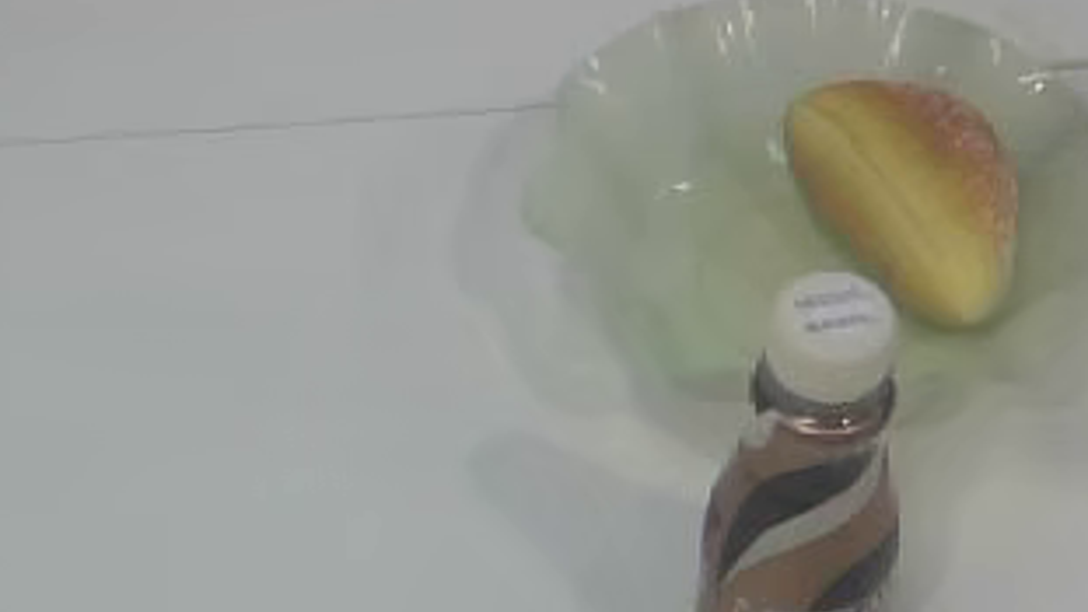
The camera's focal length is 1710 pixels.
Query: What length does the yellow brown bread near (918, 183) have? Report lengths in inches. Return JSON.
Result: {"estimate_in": 4.0}
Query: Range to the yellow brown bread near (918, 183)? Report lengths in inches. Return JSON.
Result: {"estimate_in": 23.9}
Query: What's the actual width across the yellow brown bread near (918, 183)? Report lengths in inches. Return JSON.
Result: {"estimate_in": 2.7}
